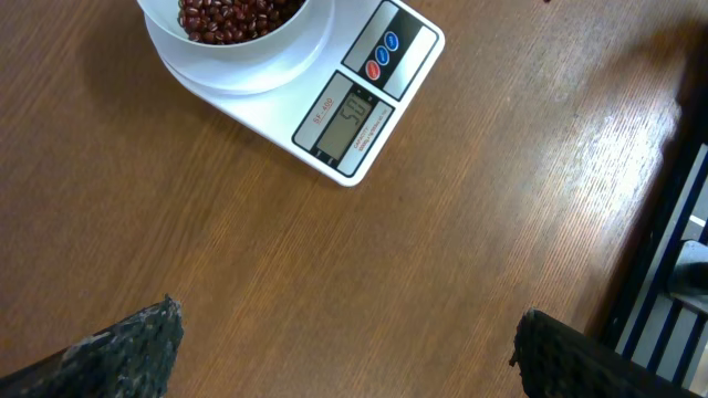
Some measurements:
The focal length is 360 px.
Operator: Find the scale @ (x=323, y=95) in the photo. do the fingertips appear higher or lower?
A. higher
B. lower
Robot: B
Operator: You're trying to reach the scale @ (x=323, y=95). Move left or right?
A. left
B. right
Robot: A
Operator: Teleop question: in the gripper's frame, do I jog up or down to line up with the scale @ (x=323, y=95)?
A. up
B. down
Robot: A
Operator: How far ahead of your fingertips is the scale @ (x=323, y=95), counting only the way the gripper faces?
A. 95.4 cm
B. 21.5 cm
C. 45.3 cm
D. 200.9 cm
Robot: B
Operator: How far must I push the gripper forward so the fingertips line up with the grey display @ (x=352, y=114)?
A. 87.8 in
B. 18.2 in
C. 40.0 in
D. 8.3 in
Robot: D
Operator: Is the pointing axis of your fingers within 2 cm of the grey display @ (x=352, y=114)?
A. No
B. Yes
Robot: B
